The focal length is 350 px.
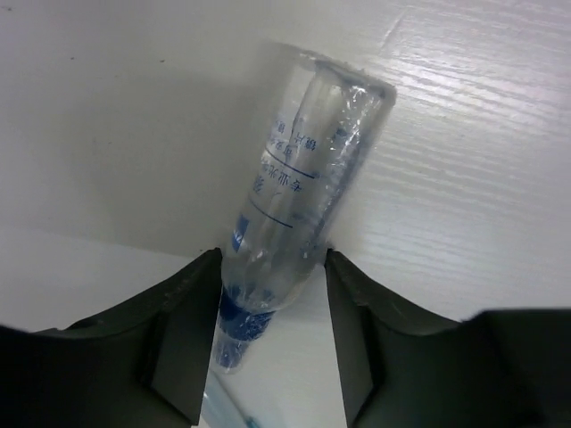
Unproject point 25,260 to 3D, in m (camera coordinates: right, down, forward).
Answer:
(-0.119, 0.021, 0.156)

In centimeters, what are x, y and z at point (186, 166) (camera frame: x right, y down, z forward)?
(-4.0, -1.9, 13.4)

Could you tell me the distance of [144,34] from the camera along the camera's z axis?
11.5 centimetres

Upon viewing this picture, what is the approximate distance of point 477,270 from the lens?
0.151 m

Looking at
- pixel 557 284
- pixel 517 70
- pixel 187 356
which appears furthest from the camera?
pixel 557 284

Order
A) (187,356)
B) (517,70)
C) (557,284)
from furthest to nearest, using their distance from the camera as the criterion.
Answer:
(557,284) → (517,70) → (187,356)

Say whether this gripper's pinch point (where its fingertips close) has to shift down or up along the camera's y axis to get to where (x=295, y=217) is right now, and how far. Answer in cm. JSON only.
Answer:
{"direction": "up", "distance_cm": 1.8}

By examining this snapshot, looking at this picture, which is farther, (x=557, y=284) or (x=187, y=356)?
(x=557, y=284)

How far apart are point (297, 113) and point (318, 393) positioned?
15.0cm

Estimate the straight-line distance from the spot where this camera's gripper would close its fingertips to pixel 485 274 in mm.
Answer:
93

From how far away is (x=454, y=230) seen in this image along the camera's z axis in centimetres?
14.3

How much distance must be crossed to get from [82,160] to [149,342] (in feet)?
0.311

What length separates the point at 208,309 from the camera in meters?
0.120

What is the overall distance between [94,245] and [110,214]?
0.061 feet

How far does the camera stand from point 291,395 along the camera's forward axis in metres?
0.189

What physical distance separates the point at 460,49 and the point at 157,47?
0.101 meters

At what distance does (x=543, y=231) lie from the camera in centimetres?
14.2

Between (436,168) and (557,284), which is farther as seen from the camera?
(557,284)

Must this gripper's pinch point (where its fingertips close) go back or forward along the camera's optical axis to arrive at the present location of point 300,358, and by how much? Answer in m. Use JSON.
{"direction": "forward", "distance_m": 0.028}

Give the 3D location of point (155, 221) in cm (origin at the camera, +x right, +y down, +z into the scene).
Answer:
(-5.5, 0.3, 14.5)

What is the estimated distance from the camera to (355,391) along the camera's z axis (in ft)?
0.280

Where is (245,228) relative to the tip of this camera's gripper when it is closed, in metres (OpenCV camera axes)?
(-0.009, -0.013, -0.022)

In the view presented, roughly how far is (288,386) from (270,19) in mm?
172

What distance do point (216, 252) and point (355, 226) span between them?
58mm

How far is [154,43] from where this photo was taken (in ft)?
0.381

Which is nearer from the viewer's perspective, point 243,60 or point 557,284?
point 243,60

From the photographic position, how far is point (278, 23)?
0.369ft
